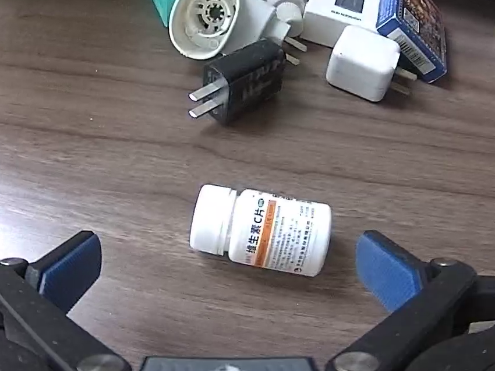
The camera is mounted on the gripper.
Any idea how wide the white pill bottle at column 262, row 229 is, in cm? Around 3 cm, I'd say.
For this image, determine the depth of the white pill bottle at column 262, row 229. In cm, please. Around 17 cm.
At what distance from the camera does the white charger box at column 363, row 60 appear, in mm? It's roughly 257 mm from the lens.
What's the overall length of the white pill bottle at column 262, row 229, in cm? Around 6 cm, longest side.
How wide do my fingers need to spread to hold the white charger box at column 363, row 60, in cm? 4 cm, roughly.
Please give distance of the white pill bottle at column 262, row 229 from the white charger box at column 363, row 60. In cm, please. Around 14 cm.
